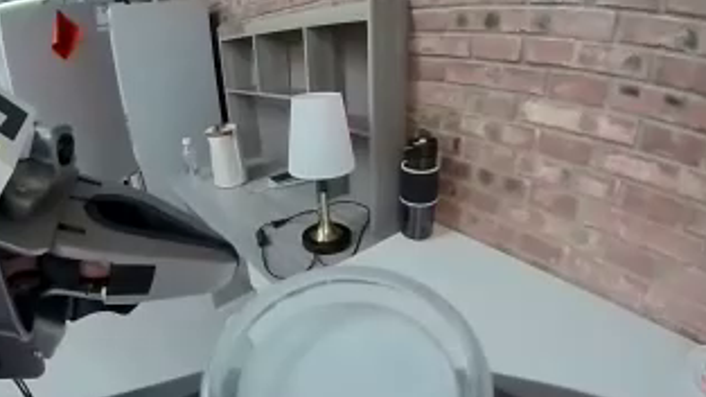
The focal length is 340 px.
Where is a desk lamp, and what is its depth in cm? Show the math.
Position in the image: (323, 154)
Opposite edges: (292, 173), (348, 173)
Size in the image = 348 - 292 = 56 px
Real size ≈ 12.6 cm
Distance from the camera = focal length · real size / size in the image = 340 · 12.6 / 56 = 76.5 cm
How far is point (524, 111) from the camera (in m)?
0.64
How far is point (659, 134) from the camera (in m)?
0.45
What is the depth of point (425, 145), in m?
0.75
